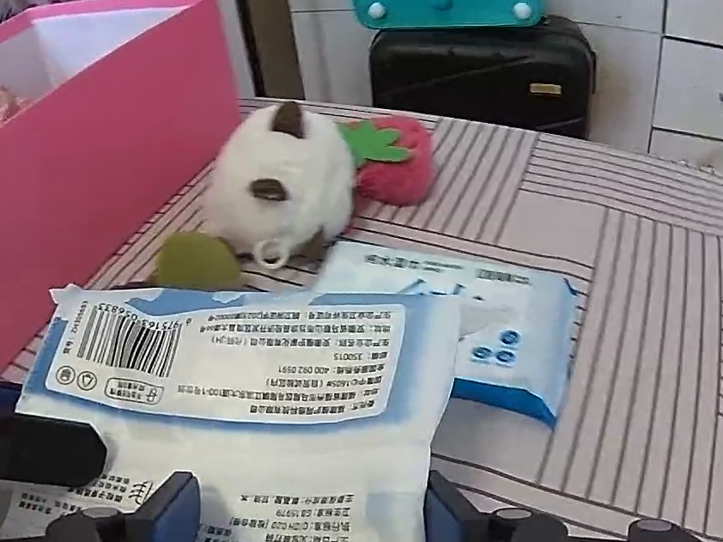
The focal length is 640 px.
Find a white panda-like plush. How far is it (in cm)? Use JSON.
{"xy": [282, 179], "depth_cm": 30.2}
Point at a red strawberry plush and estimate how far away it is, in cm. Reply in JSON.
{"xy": [392, 149], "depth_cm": 34.8}
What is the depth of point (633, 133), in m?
1.059
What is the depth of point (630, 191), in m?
0.354
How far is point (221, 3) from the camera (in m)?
1.288
